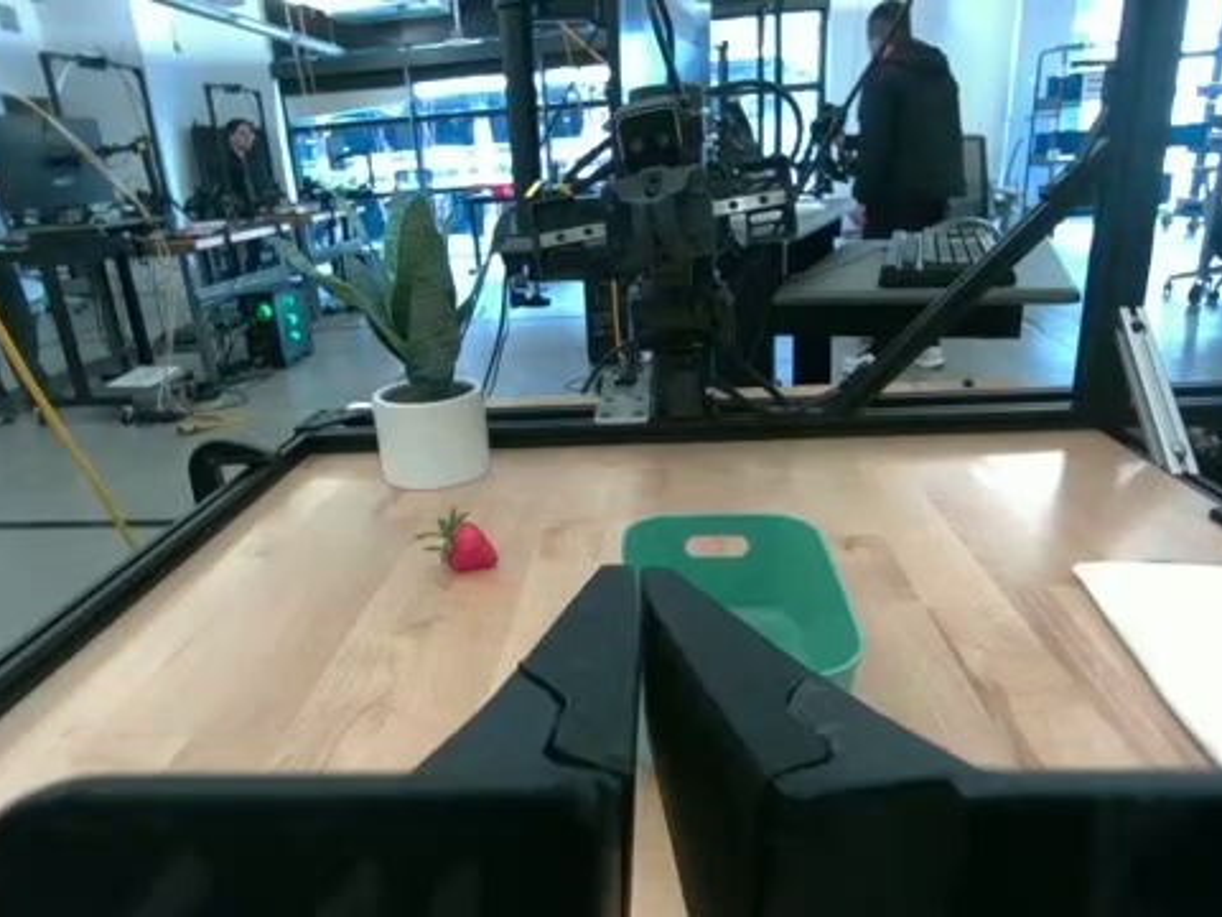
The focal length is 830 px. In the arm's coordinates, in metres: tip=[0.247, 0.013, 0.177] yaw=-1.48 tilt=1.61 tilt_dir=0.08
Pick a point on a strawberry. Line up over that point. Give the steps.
Strawberry: pixel (467, 548)
Going straight down, the gripper lands: below the image
Gap right in the image ≈ -0.087 m
Gap up in the image ≈ 0.401 m
Image right, in the arm's axes = (cos(yaw), sin(yaw)) = (cos(-1.48), sin(-1.48)) = (0.091, -0.996)
Image up, in the arm's axes = (-sin(yaw), cos(yaw)) = (0.996, 0.091)
Move = gap right × image right + gap up × image up = -0.087 × (0.091, -0.996) + 0.401 × (0.996, 0.091) = (0.391, 0.123) m
New position = tip + move = (0.247, 0.013) + (0.391, 0.123) = (0.638, 0.136) m
Distance to move = √(0.391² + 0.123²) = 0.410 m
Lined up before moving (within 0.02 m)? 0.410 ≥ 0.02, so no
